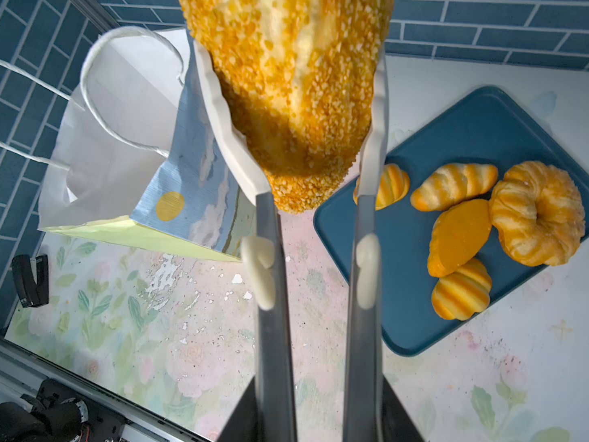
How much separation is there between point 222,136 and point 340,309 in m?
0.39

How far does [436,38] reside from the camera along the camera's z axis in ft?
1.58

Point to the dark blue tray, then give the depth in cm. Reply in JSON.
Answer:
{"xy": [465, 116], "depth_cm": 45.4}

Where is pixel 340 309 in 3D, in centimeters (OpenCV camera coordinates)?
(7.9, 13.8, 44.6)

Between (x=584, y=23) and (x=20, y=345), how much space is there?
1149 millimetres

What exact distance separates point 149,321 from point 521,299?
0.64 metres

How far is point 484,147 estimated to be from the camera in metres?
0.43

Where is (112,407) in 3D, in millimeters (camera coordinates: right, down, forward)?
(-333, 322, 519)

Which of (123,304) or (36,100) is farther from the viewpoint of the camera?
(36,100)

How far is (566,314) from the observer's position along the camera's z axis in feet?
1.18

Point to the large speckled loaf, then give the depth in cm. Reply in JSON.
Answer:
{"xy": [290, 82], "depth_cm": 10.4}

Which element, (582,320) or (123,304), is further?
(123,304)

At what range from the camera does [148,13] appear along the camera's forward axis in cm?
66.7

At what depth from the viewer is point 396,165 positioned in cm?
46.7

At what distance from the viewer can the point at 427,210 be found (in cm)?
42.3

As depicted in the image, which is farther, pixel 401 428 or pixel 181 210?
pixel 181 210

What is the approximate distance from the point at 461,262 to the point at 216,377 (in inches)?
17.09

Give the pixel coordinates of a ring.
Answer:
(537,212)

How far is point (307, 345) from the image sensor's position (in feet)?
1.47

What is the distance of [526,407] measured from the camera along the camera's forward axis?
347 mm
